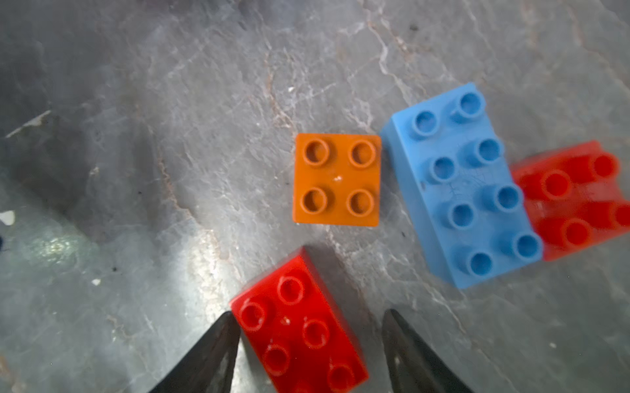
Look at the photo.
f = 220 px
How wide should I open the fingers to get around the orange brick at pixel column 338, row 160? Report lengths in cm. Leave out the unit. 3.1
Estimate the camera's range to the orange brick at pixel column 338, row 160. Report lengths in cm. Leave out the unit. 8.2
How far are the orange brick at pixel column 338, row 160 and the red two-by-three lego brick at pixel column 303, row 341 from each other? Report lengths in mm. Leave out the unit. 64
